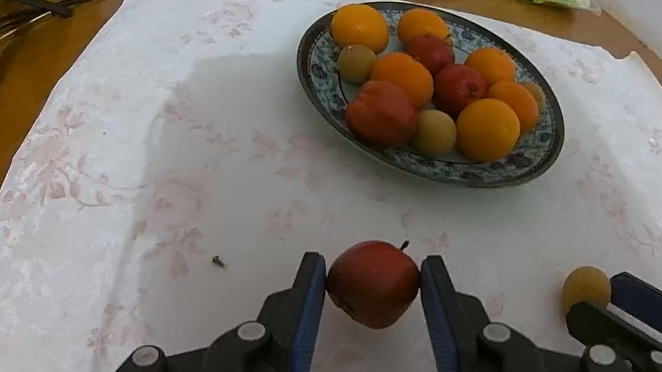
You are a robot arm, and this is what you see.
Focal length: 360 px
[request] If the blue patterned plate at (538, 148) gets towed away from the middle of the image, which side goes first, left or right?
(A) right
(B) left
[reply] (A)
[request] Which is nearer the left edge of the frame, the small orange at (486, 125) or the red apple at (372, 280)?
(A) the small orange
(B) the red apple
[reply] (B)
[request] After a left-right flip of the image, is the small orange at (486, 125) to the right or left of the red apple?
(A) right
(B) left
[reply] (B)
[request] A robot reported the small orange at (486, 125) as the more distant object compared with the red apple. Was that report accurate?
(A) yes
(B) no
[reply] (A)
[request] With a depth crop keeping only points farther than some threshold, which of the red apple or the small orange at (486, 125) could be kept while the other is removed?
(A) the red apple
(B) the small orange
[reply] (B)
